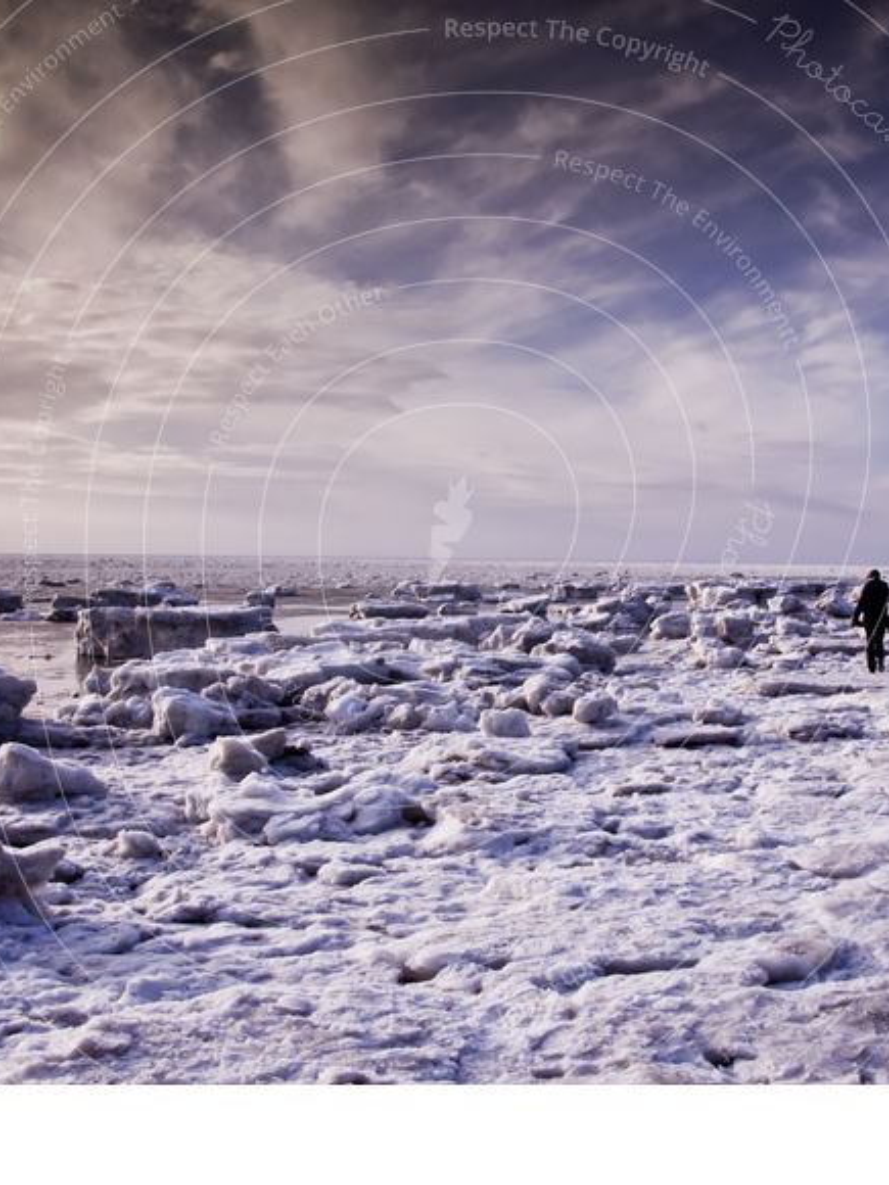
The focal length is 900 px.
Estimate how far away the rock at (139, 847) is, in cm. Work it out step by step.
Endpoints: (113, 846), (165, 849)
Real span: about 39.4 cm
Span in pixels = sqrt((165 - 113)^2 + (849 - 846)^2) = 52 px
Depth = focal length * real span / span in pixels = 900 * 39.4 / 52 = 681.9 cm
